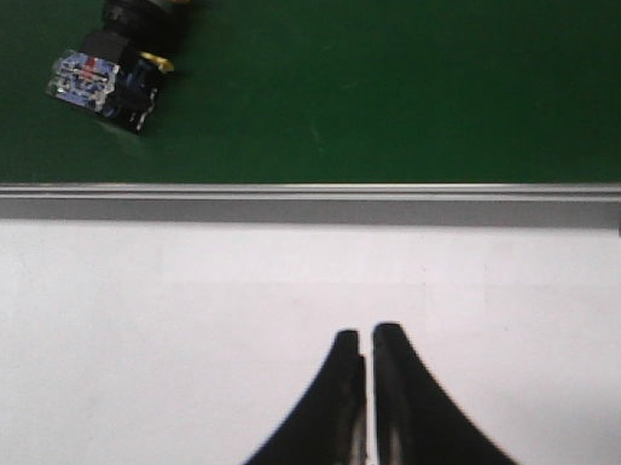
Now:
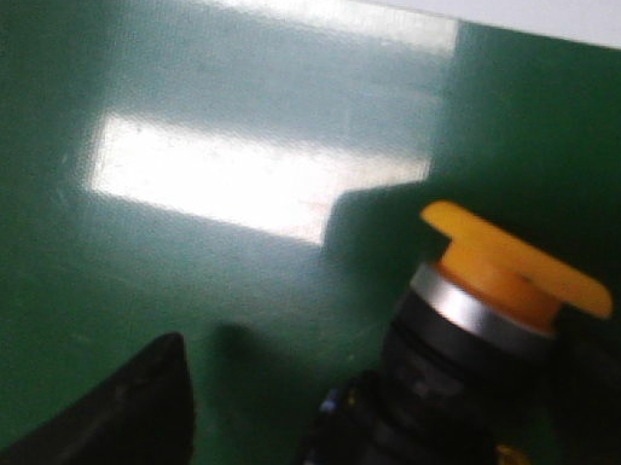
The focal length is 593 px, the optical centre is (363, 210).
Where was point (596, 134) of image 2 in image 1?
out of view
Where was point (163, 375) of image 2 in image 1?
on the gripper
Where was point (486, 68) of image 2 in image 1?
out of view
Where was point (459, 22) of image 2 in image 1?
out of view
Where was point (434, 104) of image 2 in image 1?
out of view
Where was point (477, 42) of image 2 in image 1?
out of view
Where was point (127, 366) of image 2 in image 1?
on the gripper
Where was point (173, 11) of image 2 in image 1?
out of view
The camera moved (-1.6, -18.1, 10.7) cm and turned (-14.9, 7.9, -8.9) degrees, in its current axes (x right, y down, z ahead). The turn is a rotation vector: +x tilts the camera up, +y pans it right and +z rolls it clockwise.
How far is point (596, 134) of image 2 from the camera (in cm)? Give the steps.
In image 1: out of view, so can't triangulate
Depth ≈ 13.7 cm
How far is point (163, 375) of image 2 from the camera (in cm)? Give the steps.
In image 1: it moves with the camera, so can't triangulate
Depth ≈ 10.1 cm
